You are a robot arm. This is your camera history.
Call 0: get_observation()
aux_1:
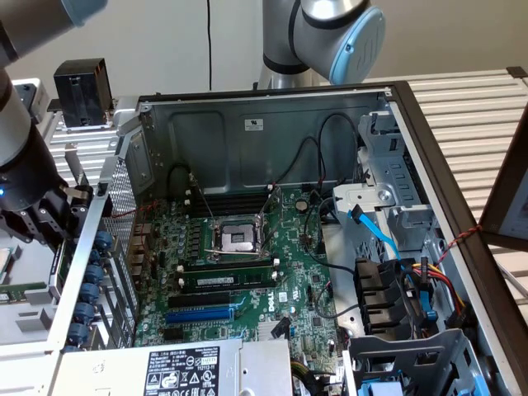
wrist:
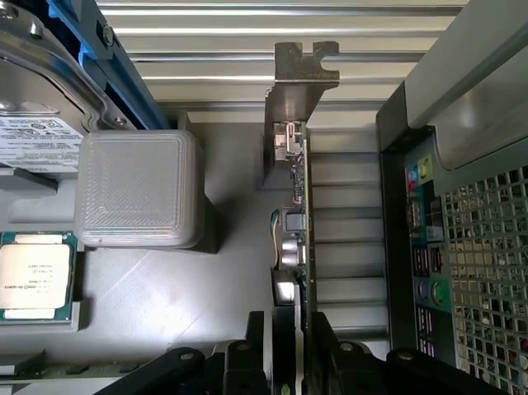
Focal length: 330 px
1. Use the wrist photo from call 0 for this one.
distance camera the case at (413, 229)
approx. 19.8 cm
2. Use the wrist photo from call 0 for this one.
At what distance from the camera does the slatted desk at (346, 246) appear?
approx. 21.9 cm
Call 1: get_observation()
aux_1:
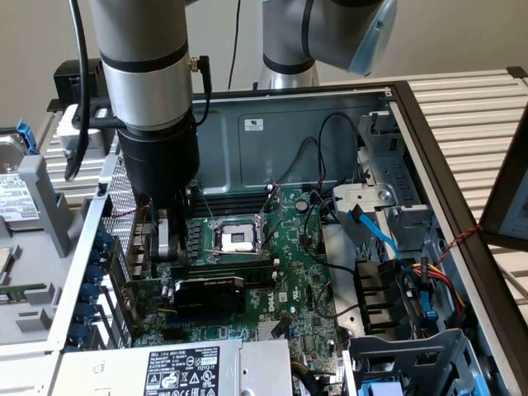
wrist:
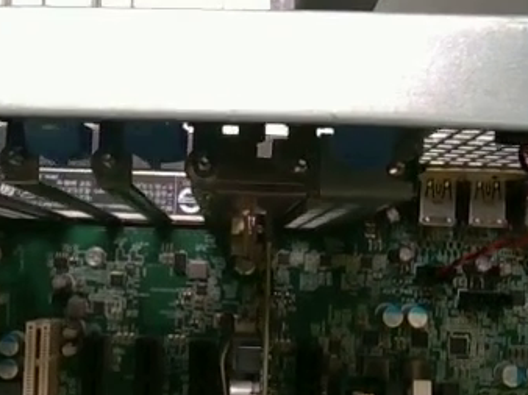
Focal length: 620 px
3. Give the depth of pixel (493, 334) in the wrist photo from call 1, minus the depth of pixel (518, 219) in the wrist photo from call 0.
12.2 cm
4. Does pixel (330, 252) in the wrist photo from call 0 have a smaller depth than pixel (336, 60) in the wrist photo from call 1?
no
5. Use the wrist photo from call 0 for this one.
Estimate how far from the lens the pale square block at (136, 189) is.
approx. 7.4 cm
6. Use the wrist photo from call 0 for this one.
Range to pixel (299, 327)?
approx. 12.1 cm
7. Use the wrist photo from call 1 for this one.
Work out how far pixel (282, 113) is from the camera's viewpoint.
approx. 9.2 cm
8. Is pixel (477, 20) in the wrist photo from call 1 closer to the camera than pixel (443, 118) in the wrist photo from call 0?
yes
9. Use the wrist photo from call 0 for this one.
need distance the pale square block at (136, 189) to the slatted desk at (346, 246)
approx. 17.1 cm
